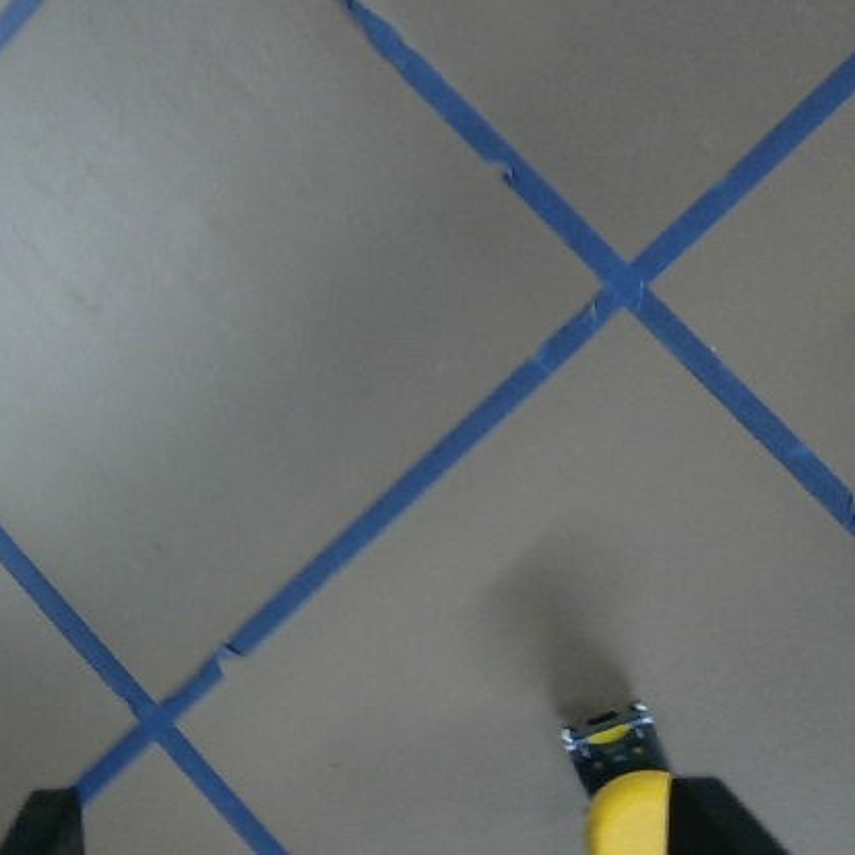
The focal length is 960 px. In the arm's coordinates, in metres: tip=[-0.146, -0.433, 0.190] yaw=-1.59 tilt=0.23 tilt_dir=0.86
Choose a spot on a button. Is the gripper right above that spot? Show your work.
Button: at (624, 822)
Where the gripper would land: (427, 631)
Offset right in the image ~ 0.062 m
Offset up in the image ~ -0.052 m
Image right, in the arm's axes = (cos(yaw), sin(yaw)) = (cos(-1.59), sin(-1.59)) = (-0.019, -1.000)
Image up, in the arm's axes = (-sin(yaw), cos(yaw)) = (1.000, -0.019)
Move = offset right * image right + offset up * image up = 0.062 * (-0.019, -1.000) + (-0.052) * (1.000, -0.019) = (-0.053, -0.061) m
Target = tip + move = (-0.146, -0.433) + (-0.053, -0.061) = (-0.199, -0.494) m
Distance to move = sqrt((-0.053)**2 + (-0.061)**2) = 0.081 m
Lined up (within 0.02 m)? 0.081 >= 0.02, so no
